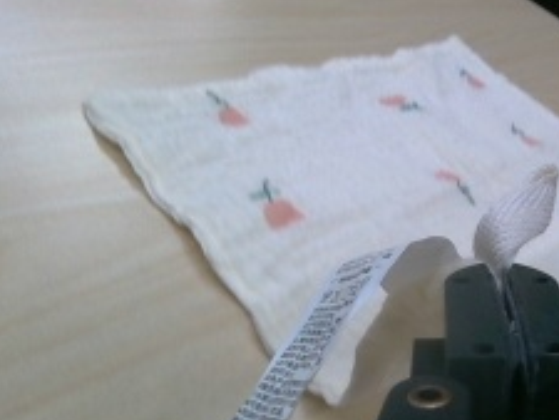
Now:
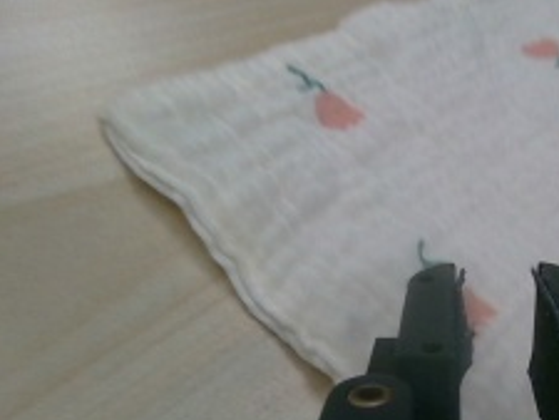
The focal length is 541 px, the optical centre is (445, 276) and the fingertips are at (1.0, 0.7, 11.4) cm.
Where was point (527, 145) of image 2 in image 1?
[362, 147]
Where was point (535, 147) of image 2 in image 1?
[367, 149]
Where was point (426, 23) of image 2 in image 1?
[309, 79]
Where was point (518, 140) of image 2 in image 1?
[355, 144]
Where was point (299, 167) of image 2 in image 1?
[199, 139]
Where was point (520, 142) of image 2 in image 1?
[357, 146]
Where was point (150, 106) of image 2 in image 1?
[113, 100]
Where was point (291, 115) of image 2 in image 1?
[202, 115]
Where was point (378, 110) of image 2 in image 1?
[262, 120]
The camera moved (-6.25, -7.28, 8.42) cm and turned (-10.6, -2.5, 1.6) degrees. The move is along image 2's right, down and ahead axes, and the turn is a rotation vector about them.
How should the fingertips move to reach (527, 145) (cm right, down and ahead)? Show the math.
Same point in image 1: (362, 147)
Lens distortion: small
With the camera's turn undone = (362, 147) rotated by (10.6, 2.5, -1.6) degrees = (376, 38)
Disparity in x = 376 - 527 = -151 px
Pixels from centre = 376 - 445 = -69 px
Depth = (focal length * move right - pixels from centre * move ahead) / disparity = (541 * (-6.25) - (-69) * 8.42) / (-151) = (-3381.25 - (-580.98)) / (-151) = -2800.27 / (-151) = 18.5 cm
Right of the camera = (x - centre x) * depth / focal length = (527 - 445) * 18.5 / 541 = 2.8 cm
Down from the camera = (y - centre y) * depth / focal length = (145 - 276) * 18.5 / 541 = -4.5 cm
Offset = (right, down, depth) - fingertips = (2.8, -4.5, 18.5) - (1.0, 0.7, 11.4) = (1.8, -5.2, 7.1) cm
If I closed now, would that point be between the fingertips? no
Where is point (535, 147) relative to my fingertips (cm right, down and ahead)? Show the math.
Same point in image 1: (367, 149)
Lens distortion: small
With the camera's turn undone = (367, 149) rotated by (10.6, 2.5, -1.6) degrees = (382, 40)
Disparity in x = 382 - 535 = -153 px
Pixels from centre = 382 - 445 = -63 px
Depth = (focal length * move right - pixels from centre * move ahead) / disparity = (541 * (-6.25) - (-63) * 8.42) / (-153) = (-3381.25 - (-530.46)) / (-153) = -2850.79 / (-153) = 18.6 cm
Right of the camera = (x - centre x) * depth / focal length = (535 - 445) * 18.6 / 541 = 3.1 cm
Down from the camera = (y - centre y) * depth / focal length = (147 - 276) * 18.6 / 541 = -4.4 cm
Offset = (right, down, depth) - fingertips = (3.1, -4.4, 18.6) - (1.0, 0.7, 11.4) = (2.1, -5.1, 7.2) cm
If I closed now, would that point be between the fingertips? no
